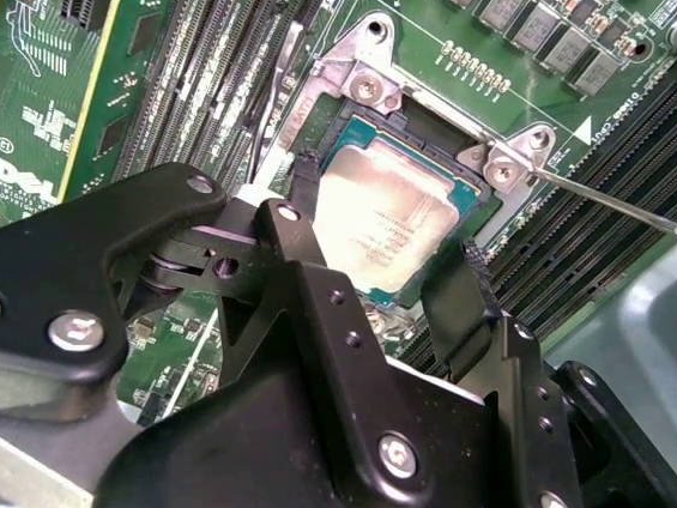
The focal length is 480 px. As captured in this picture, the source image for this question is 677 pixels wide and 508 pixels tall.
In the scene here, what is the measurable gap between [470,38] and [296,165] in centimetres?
5.7

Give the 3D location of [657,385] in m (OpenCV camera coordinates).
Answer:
(0.096, 0.040, 0.141)

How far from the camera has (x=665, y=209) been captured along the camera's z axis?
0.145 m

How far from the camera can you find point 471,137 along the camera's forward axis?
138 mm

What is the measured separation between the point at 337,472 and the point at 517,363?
0.052 meters

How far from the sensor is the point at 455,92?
0.131 meters

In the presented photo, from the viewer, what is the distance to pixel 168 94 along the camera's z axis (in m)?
0.134

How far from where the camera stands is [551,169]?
0.142 metres

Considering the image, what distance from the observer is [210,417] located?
61 mm

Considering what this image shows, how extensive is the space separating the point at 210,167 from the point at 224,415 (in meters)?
0.100

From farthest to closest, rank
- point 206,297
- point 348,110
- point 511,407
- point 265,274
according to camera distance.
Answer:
point 206,297
point 348,110
point 265,274
point 511,407

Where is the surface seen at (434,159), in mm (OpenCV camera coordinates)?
(28, -27, 139)

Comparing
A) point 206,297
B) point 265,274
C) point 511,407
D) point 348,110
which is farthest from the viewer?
point 206,297

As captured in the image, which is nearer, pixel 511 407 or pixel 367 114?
pixel 511 407

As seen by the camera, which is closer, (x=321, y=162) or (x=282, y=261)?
(x=282, y=261)

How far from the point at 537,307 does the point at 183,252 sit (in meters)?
0.126

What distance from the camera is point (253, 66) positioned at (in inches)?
5.11

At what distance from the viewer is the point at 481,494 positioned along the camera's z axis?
2.79 inches

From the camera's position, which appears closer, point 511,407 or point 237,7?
point 511,407

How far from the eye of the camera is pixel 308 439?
65 mm

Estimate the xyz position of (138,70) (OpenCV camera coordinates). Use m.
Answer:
(-0.052, -0.048, 0.124)

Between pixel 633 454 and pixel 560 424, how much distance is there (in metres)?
0.019
